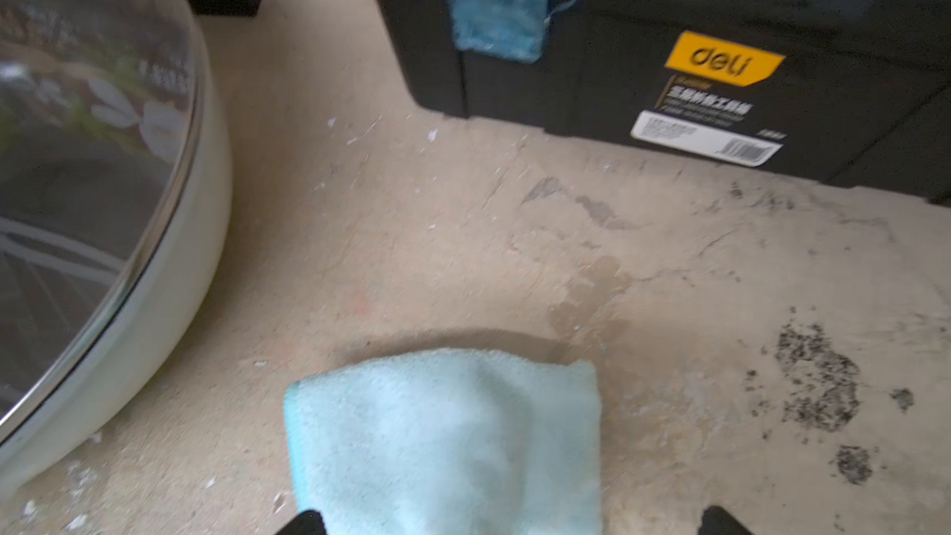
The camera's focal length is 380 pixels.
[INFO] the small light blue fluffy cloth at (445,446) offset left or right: Left by 3.0 cm.
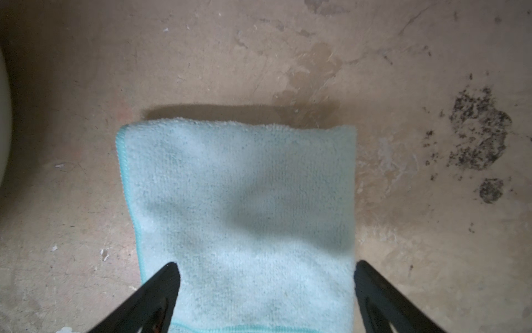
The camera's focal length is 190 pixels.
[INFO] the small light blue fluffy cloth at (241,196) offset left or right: Left by 1.7 cm.
